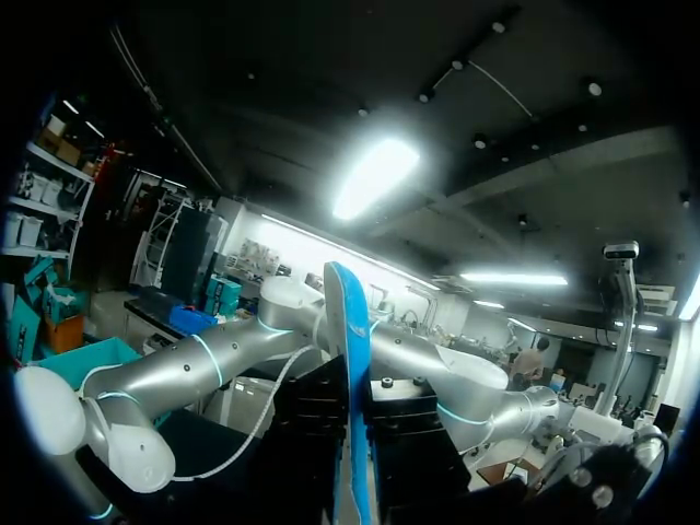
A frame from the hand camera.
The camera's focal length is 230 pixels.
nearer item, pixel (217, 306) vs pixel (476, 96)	Pixel (476, 96)
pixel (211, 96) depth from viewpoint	1.64 meters
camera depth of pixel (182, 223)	1.43 meters
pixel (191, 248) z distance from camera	1.44 meters
